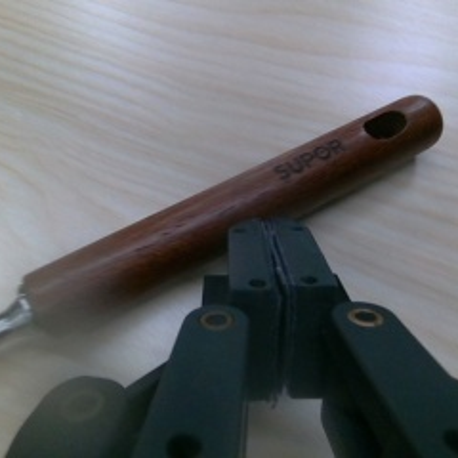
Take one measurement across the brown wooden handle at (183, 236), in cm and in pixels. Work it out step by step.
Actual span ≈ 12.1 cm
Endpoints: (32, 308), (439, 115)
Apparent span = √((439 − 32)² + (308 − 115)²) = 450 px
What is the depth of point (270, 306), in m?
0.072
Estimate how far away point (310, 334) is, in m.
0.074
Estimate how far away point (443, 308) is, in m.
0.111
